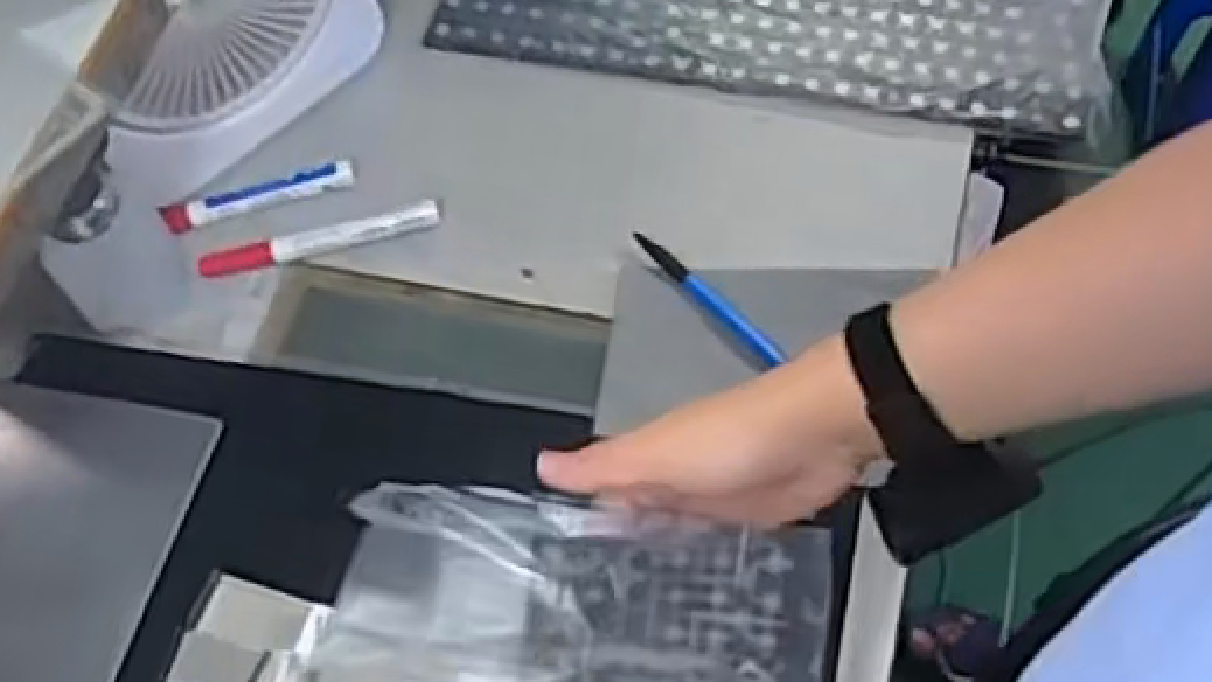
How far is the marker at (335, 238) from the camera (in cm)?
78.1
